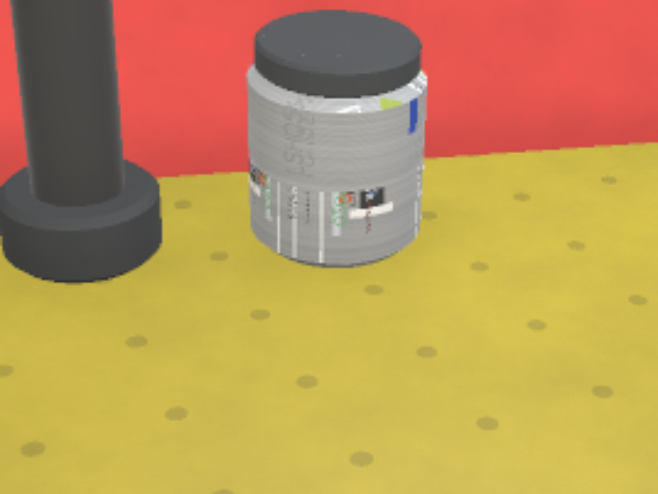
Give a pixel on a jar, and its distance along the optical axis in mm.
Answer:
(335,136), 646 mm

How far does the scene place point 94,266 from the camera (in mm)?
667

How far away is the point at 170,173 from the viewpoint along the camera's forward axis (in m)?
0.771

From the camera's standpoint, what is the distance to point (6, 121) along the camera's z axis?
73.9 centimetres

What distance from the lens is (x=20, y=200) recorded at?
2.206ft

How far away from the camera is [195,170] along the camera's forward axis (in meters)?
0.773
